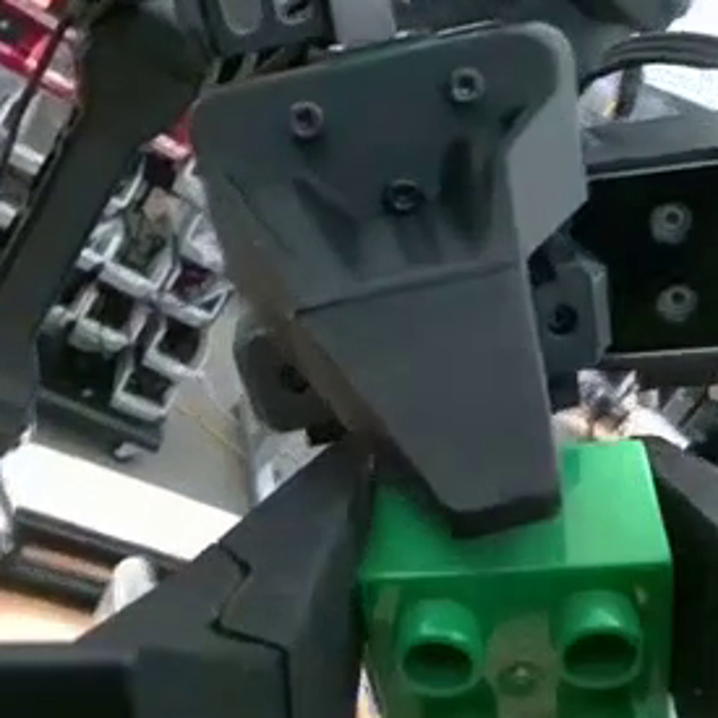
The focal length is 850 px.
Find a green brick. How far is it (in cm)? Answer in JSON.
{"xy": [518, 656], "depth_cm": 8.6}
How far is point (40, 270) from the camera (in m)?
0.514
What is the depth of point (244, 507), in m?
2.576
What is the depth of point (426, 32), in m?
0.144
